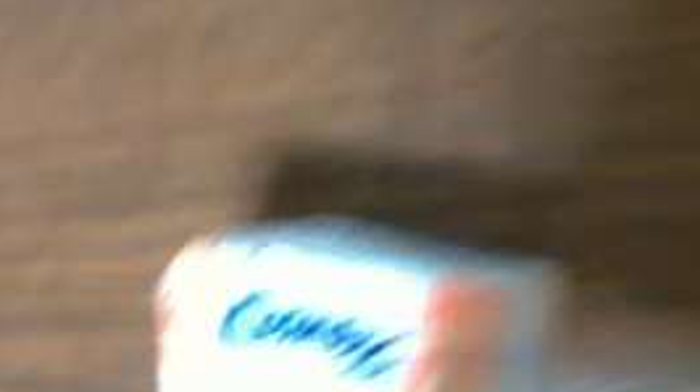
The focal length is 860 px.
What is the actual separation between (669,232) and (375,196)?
0.157 ft

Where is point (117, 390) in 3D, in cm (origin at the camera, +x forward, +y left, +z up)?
(16.4, 4.3, -3.6)

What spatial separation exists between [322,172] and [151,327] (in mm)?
44

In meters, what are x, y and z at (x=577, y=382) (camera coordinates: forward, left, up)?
(0.129, -0.035, -0.029)

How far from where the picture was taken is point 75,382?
0.551 ft

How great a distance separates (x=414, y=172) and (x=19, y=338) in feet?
0.29

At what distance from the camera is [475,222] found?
13.6 centimetres

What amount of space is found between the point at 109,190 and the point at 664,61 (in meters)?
0.10

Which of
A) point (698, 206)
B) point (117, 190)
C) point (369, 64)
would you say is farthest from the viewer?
point (117, 190)

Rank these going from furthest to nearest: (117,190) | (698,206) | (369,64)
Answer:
(117,190)
(369,64)
(698,206)

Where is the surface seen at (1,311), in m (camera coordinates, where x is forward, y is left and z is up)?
(0.175, 0.067, -0.023)

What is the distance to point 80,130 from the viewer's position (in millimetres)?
167

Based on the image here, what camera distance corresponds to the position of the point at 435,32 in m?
0.14

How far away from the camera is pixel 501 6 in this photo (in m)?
0.13

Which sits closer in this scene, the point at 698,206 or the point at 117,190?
the point at 698,206

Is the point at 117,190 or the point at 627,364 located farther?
the point at 117,190

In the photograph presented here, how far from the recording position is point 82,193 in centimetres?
16.7

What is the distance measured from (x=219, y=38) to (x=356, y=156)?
3.4 cm

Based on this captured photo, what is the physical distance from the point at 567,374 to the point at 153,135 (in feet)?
0.28

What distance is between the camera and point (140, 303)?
0.531ft

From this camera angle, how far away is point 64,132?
0.17 meters

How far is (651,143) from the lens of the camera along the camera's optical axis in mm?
124

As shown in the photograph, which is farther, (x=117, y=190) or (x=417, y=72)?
(x=117, y=190)
